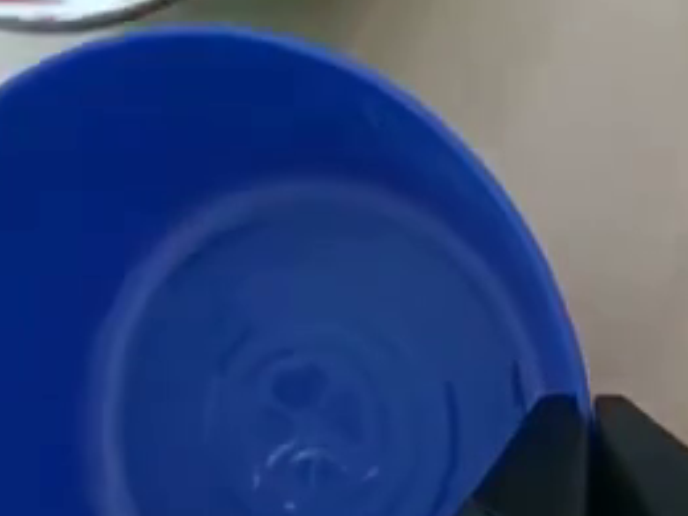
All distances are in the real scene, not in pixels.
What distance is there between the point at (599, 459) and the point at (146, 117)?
It's about 8.7 cm.
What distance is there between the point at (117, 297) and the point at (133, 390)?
It's about 1.7 cm.
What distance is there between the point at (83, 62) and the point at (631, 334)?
It's about 13.9 cm.
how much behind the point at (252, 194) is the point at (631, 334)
Depth difference is 5.5 cm.
